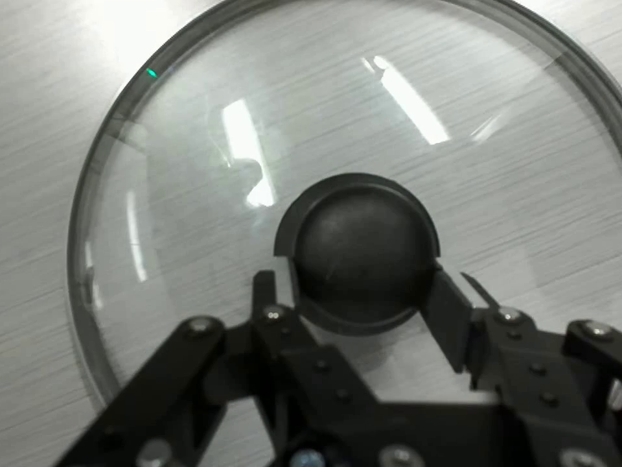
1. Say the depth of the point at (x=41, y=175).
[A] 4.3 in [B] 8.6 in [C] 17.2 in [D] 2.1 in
B
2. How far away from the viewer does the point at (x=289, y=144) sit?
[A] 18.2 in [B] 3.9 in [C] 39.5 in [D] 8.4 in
D
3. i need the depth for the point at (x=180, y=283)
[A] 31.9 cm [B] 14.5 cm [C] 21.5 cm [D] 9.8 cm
C
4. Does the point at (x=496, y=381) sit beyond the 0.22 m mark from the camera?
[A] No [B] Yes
A
